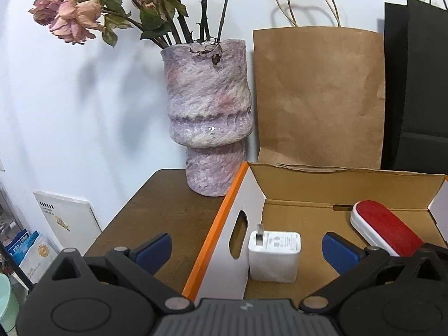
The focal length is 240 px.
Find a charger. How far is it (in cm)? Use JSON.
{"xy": [274, 251], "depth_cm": 21.2}
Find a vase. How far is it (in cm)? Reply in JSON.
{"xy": [209, 96], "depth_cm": 29.2}
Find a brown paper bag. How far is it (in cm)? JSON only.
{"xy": [320, 79], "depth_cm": 31.2}
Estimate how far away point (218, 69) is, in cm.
28.0
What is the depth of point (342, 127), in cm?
32.5
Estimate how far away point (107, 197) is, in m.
0.612
